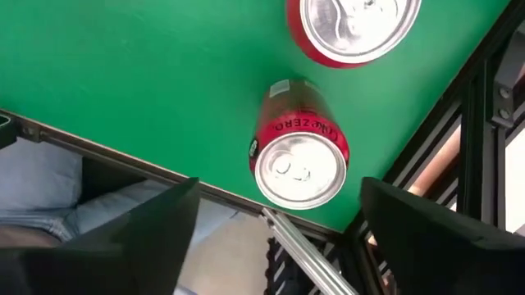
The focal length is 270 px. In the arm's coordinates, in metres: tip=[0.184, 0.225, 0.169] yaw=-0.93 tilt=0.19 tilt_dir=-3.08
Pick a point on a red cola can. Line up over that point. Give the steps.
Red cola can: at (299, 151)
Spot straight below the gripper: (288, 130)
Offset right in the image: about 0.008 m
Offset up in the image: about -0.011 m
Image right, in the arm's axes = (cos(yaw), sin(yaw)) = (cos(-0.93), sin(-0.93)) = (0.598, -0.802)
Image up, in the arm's axes = (-sin(yaw), cos(yaw)) = (0.802, 0.598)
Move = offset right * image right + offset up * image up = 0.008 * (0.598, -0.802) + (-0.011) * (0.802, 0.598) = (-0.004, -0.013) m
Target = tip + move = (0.184, 0.225) + (-0.004, -0.013) = (0.180, 0.212) m
Length of the move = sqrt((-0.004)^2 + (-0.013)^2) = 0.014 m
Already lined up (within 0.02 m)? 0.014 < 0.02, so yes
